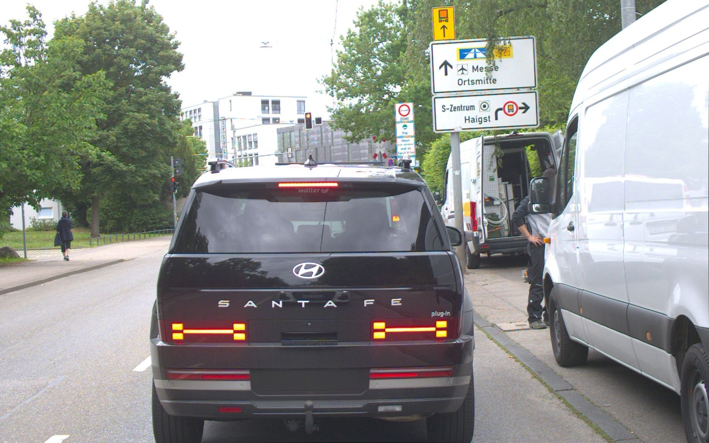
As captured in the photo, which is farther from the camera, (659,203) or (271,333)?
(659,203)

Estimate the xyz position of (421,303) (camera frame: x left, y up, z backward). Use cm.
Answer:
(-36, -45, -664)

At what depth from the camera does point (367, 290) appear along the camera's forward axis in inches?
260

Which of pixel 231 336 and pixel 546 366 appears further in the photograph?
pixel 546 366

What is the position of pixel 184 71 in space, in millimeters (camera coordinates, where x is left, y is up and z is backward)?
(7938, 6882, -60036)

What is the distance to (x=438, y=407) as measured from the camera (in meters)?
6.69

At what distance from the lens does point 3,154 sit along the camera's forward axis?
112 ft

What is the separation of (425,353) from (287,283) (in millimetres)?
817

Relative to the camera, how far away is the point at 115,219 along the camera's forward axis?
7378 centimetres

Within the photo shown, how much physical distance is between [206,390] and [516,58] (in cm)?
1804

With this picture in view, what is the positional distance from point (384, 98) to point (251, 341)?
5713 cm

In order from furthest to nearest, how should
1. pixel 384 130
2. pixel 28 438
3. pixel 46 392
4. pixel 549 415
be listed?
pixel 384 130 > pixel 46 392 > pixel 549 415 > pixel 28 438

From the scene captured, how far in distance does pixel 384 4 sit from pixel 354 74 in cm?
375

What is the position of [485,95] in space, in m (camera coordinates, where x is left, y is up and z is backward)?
(-2.75, 2.50, -26.18)

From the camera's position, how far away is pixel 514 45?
78.3ft

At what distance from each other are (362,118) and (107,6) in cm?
1400

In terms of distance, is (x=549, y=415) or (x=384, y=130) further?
(x=384, y=130)

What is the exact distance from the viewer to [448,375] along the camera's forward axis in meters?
6.73

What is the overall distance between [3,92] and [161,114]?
2619 centimetres

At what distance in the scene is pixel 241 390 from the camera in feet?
21.8

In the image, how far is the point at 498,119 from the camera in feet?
78.7

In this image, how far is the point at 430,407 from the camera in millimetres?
6683

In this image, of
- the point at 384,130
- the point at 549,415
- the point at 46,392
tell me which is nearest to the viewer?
the point at 549,415
